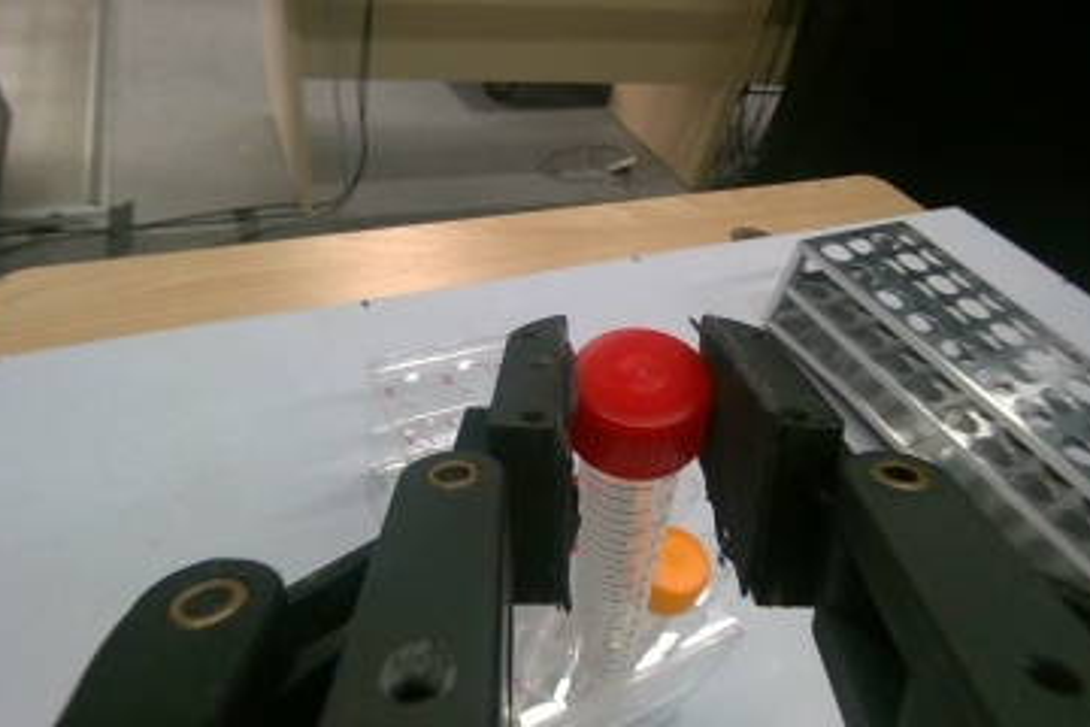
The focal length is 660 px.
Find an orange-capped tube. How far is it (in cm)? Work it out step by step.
Pixel: (676, 574)
Endpoints: (673, 612), (692, 536)
Size in the image = sqrt((692 - 673)^2 + (612 - 536)^2) = 78 px
True size: about 2.0 cm
Distance = focal length * true size / size in the image = 660 * 2.0 / 78 = 16.9 cm
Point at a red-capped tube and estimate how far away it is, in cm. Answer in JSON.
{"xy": [637, 455], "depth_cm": 9.7}
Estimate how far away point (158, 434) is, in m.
0.310
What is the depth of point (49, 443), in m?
0.297
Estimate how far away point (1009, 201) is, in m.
1.084
